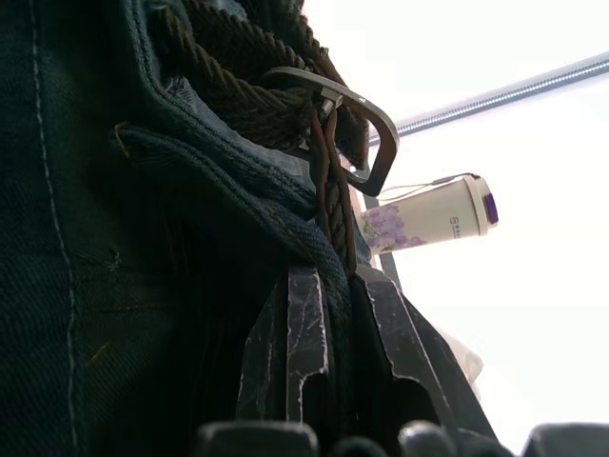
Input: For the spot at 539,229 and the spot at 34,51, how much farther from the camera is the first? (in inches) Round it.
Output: 27
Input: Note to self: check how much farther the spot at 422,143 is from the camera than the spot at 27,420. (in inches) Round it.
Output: 29
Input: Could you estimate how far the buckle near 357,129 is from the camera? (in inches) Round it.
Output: 5
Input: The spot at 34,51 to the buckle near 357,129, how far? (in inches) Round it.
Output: 3
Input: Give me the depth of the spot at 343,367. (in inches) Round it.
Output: 3
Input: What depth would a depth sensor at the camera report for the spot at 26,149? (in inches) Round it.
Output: 3
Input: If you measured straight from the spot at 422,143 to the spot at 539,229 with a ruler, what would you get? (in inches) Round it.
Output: 12
